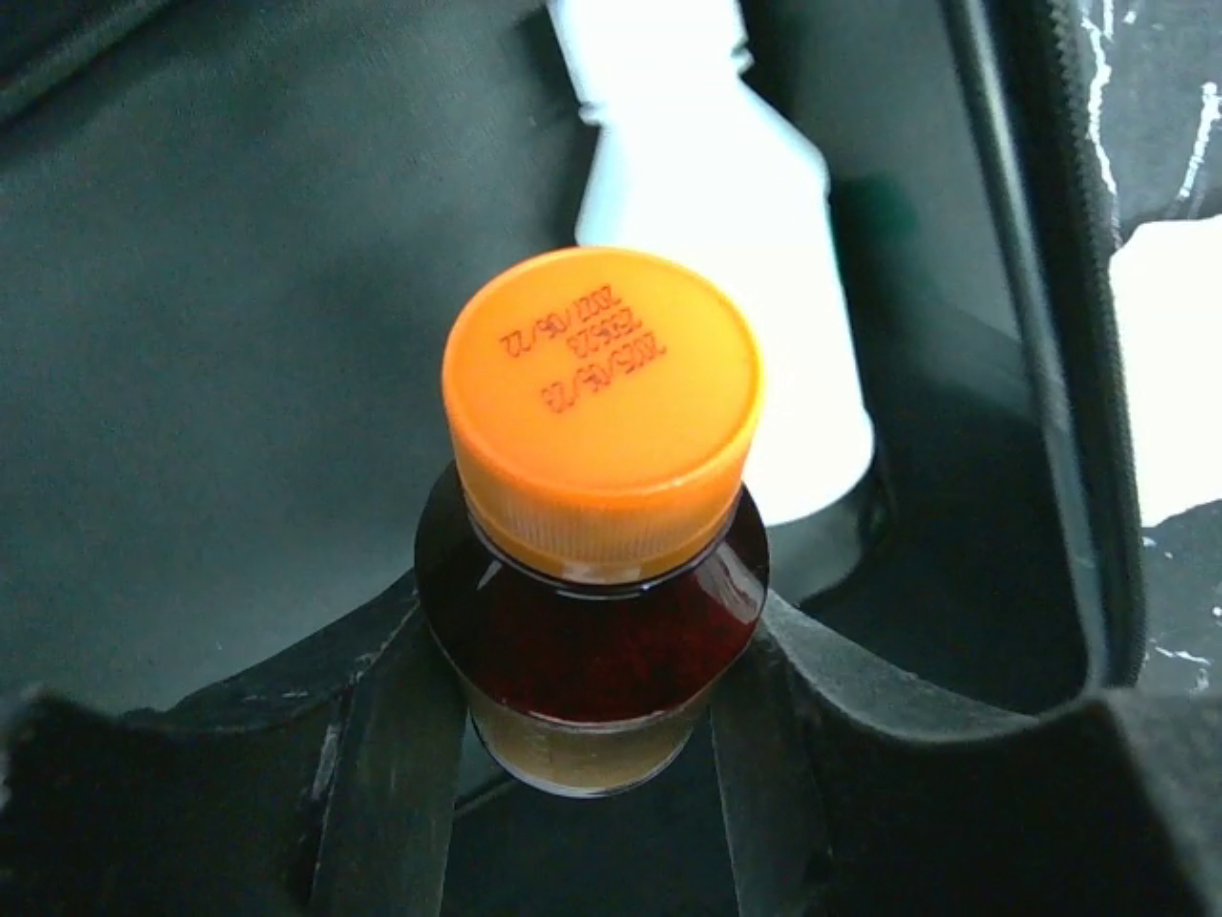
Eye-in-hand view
If I'm looking through this camera, how far away is the white-capped bottle? (Unit: millimeters) Just the number.
Answer:
123
To pick up the orange cap, how wide is it across? (Unit: millimeters) Just the number.
Answer:
26
Please estimate how far the white-capped bottle @ (707, 182) lies from the orange cap @ (604, 371). (Unit: millimeters) Just the number.
Answer:
73
